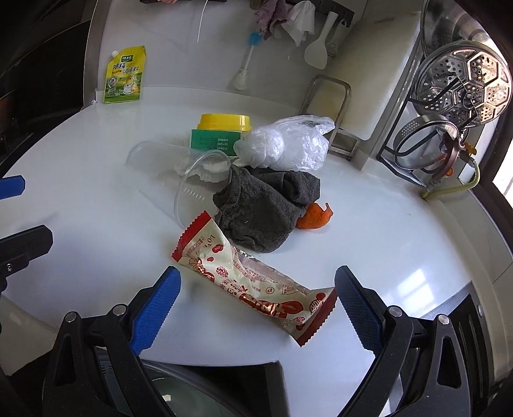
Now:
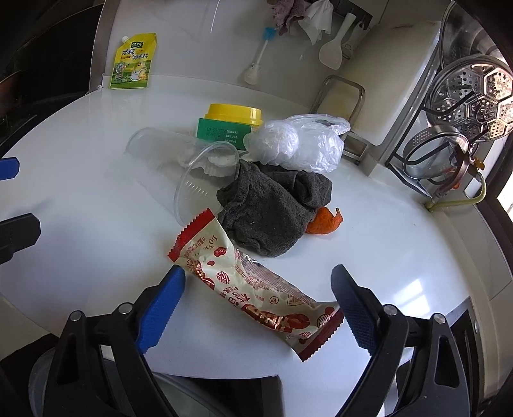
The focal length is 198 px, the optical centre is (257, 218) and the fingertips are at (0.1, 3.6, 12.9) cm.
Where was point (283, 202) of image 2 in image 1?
[273, 200]
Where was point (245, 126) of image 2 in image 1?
[235, 133]
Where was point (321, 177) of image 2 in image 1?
[307, 175]
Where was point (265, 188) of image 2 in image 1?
[255, 189]
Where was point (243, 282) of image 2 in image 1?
[241, 276]
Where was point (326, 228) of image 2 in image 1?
[317, 223]
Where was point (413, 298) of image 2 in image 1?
[416, 289]
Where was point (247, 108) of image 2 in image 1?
[236, 116]
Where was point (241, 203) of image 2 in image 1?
[235, 204]
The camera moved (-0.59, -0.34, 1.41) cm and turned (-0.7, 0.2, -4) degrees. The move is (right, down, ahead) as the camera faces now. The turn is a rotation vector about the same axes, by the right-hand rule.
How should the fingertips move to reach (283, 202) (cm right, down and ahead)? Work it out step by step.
In image 1: (273, 200)
Lens distortion: small
With the camera's turn undone = (273, 200) rotated by (0.7, -0.2, 4) degrees = (274, 199)
Disparity in x = 274 - 283 = -9 px, too small to triangulate
Estimated depth ~ 13.8 cm
Right of the camera = (x - centre x) * depth / focal length = (283 - 257) * 13.8 / 198 = 1.8 cm
Down from the camera = (y - centre y) * depth / focal length = (202 - 218) * 13.8 / 198 = -1.1 cm
From the fingertips = (right, down, depth) - fingertips = (1.8, -1.1, 13.8) - (0.1, 3.6, 12.9) = (1.7, -4.7, 0.9) cm
Would the fingertips close on that exact spot? no
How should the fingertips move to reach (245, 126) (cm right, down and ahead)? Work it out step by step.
In image 1: (235, 133)
Lens distortion: small
With the camera's turn undone = (235, 133) rotated by (0.7, -0.2, 4) degrees = (240, 129)
Disparity in x = 240 - 245 = -5 px, too small to triangulate
Estimated depth ~ 17.0 cm
Right of the camera ~ -1.2 cm
Down from the camera ~ -8.7 cm
From the fingertips = (right, down, depth) - fingertips = (-1.2, -8.7, 17.0) - (0.1, 3.6, 12.9) = (-1.3, -12.3, 4.1) cm
Would the fingertips close on that exact spot? no
